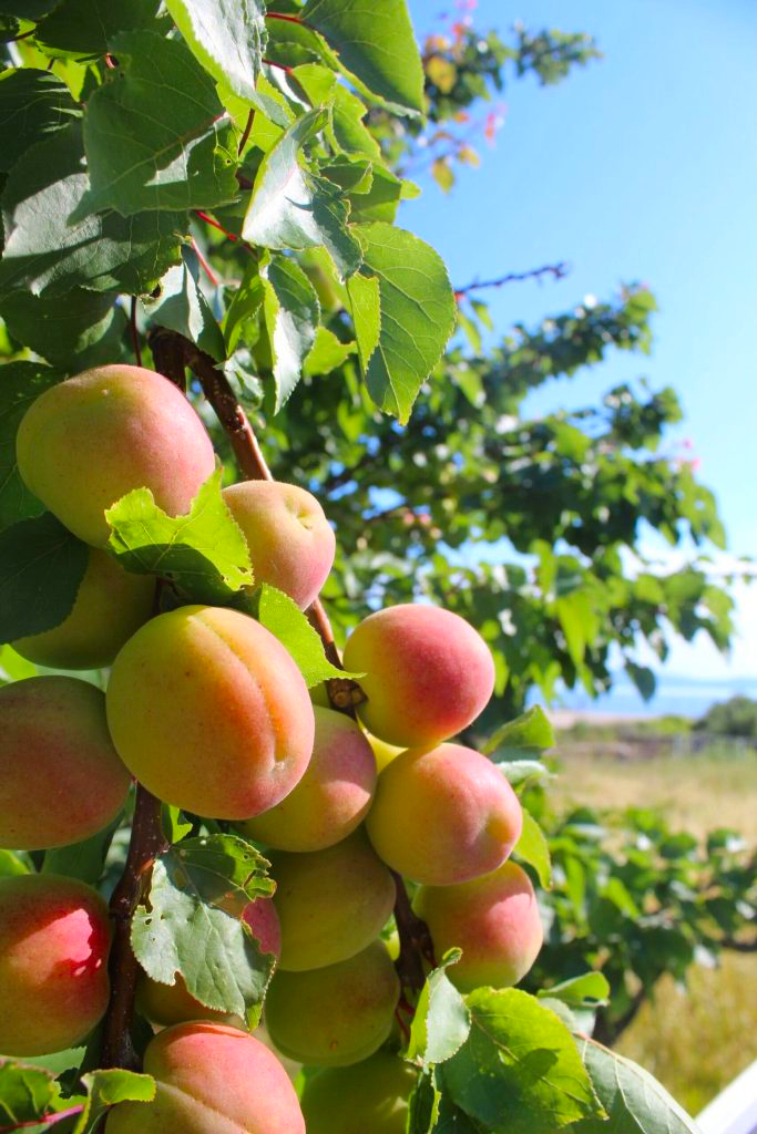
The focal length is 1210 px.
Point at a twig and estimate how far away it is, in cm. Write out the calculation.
Location: (123, 927)
Edge pixels: (111, 1065), (145, 789)
Size in the image = √((145 − 111)² + (1065 − 789)²) = 278 px
Actual size ≈ 7.1 cm
Depth = focal length × actual size ÷ size in the image = 1210 × 7.1 ÷ 278 = 30.9 cm
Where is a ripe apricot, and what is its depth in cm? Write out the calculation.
Location: (419, 673)
Edge pixels: (362, 621), (471, 721)
Size in the image = √((471 − 362)² + (721 − 621)²) = 148 px
Actual size ≈ 4.5 cm
Depth = focal length × actual size ÷ size in the image = 1210 × 4.5 ÷ 148 = 36.8 cm
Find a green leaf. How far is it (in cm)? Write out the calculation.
Location: (399, 316)
Edge pixels: (397, 229), (402, 422)
Size in the image = √((402 − 397)² + (422 − 229)²) = 193 px
Actual size ≈ 5.8 cm
Depth = focal length × actual size ÷ size in the image = 1210 × 5.8 ÷ 193 = 36.4 cm
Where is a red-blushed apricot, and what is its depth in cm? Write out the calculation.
Location: (211, 713)
Edge pixels: (143, 627), (279, 800)
Size in the image = √((279 − 143)² + (800 − 627)²) = 220 px
Actual size ≈ 5.1 cm
Depth = focal length × actual size ÷ size in the image = 1210 × 5.1 ÷ 220 = 28.1 cm
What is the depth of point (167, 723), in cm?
27.7
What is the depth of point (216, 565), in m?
0.286
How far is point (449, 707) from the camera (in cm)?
36.8
